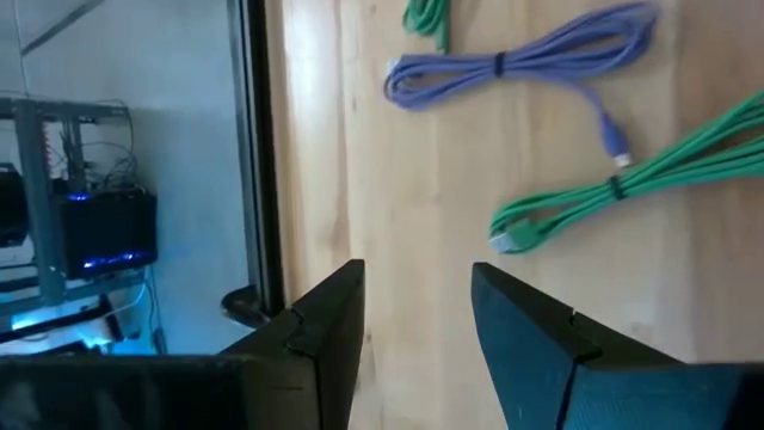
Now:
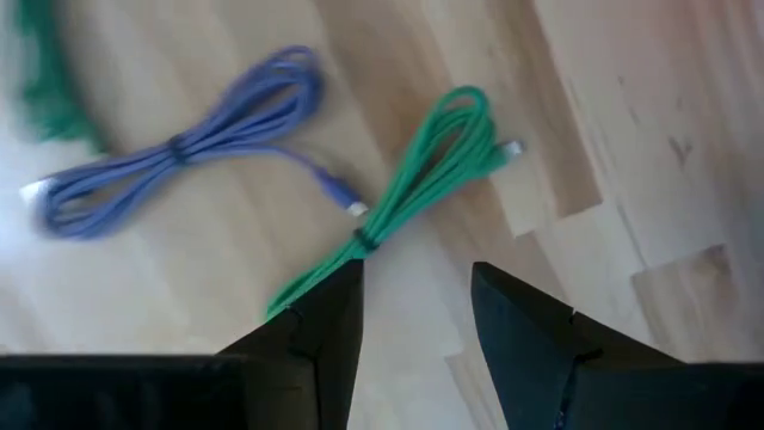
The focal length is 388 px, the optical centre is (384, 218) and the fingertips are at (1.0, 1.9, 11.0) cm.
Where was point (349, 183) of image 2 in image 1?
[627, 135]
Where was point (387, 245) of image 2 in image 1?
[634, 199]
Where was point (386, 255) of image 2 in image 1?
[628, 207]
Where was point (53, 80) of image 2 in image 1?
out of view
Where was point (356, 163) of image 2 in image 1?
[644, 120]
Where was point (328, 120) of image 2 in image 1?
[638, 75]
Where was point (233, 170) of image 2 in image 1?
[533, 91]
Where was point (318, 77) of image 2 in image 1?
[649, 36]
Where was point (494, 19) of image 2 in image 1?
out of view
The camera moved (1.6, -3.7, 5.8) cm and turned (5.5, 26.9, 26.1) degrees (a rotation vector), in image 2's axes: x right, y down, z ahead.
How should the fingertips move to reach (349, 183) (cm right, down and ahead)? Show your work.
Same point in image 1: (627, 135)
Lens distortion: small
With the camera's turn undone = (627, 135) rotated by (-5.5, -26.9, -26.1) degrees = (380, 135)
Parallax in y = 135 − 183 = -48 px
Pixels from centre = 135 − 218 = -83 px
Depth = (focal length × move down − pixels from centre × move ahead) / parallax = (388 × (-3.7) − (-83) × 5.8) / (-48) = (-1435.6 − (-481.4)) / (-48) = -954.2 / (-48) = 19.9 cm
Right of the camera = (x − centre x) × depth / focal length = (349 − 384) × 19.9 / 388 = -1.8 cm
Down from the camera = (y − centre y) × depth / focal length = (183 − 218) × 19.9 / 388 = -1.8 cm
Offset = (right, down, depth) − fingertips = (-1.8, -1.8, 19.9) − (1.0, 1.9, 11.0) = (-2.8, -3.7, 8.9) cm
Between the fingers? no
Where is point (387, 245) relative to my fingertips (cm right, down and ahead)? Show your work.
Same point in image 1: (634, 199)
Lens distortion: small
With the camera's turn undone = (634, 199) rotated by (-5.5, -26.9, -26.1) degrees = (408, 182)
Parallax in y = 182 − 245 = -63 px
Pixels from centre = 182 − 218 = -36 px
Depth = (focal length × move down − pixels from centre × move ahead) / parallax = (388 × (-3.7) − (-36) × 5.8) / (-63) = (-1435.6 − (-208.8)) / (-63) = -1226.8 / (-63) = 19.5 cm
Right of the camera = (x − centre x) × depth / focal length = (387 − 384) × 19.5 / 388 = 0.2 cm
Down from the camera = (y − centre y) × depth / focal length = (245 − 218) × 19.5 / 388 = 1.4 cm
Offset = (right, down, depth) − fingertips = (0.2, 1.4, 19.5) − (1.0, 1.9, 11.0) = (-0.8, -0.5, 8.5) cm
Between the fingers? no
